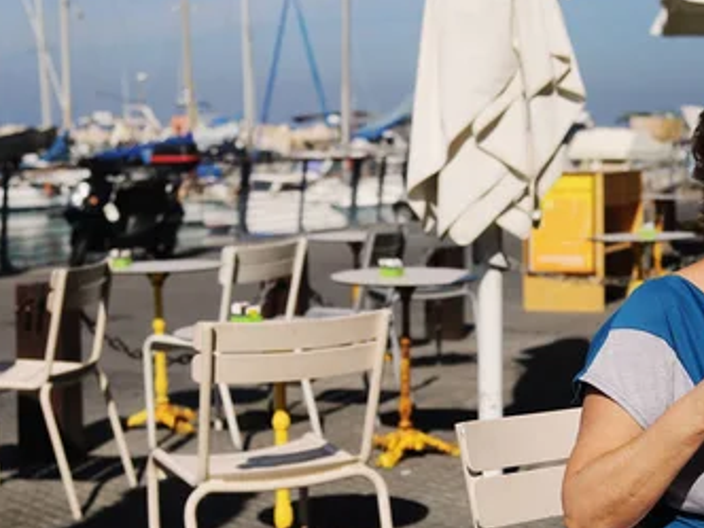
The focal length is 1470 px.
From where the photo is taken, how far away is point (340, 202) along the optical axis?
93.4 ft

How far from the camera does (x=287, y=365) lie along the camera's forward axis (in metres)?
4.42

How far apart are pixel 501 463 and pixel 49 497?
4.09 m

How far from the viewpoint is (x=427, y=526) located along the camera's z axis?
5.88 metres

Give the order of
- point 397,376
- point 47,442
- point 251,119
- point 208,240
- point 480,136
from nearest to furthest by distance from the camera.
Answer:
point 480,136, point 47,442, point 397,376, point 208,240, point 251,119

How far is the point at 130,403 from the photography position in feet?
29.2

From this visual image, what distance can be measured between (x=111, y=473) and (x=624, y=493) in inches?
193

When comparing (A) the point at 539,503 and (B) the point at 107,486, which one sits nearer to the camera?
(A) the point at 539,503

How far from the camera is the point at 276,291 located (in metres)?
8.71

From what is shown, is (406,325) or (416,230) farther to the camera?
(416,230)

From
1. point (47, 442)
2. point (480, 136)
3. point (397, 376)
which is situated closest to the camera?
point (480, 136)

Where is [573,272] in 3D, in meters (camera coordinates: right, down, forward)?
(1.98, 0.07, 13.10)

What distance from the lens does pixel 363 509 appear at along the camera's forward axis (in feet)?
20.4

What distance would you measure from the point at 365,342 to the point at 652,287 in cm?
204

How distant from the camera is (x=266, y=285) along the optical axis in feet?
28.1

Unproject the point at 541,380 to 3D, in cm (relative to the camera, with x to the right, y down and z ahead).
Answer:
(119, 73, 920)

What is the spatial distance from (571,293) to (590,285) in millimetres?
208

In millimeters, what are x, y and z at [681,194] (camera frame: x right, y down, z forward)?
(7814, -1663, 34668)

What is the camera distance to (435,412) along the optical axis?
834 centimetres

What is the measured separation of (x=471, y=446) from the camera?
278 cm

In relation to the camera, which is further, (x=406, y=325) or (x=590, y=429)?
(x=406, y=325)

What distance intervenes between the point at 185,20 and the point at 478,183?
34376 mm

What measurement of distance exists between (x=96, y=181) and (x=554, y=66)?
1235cm
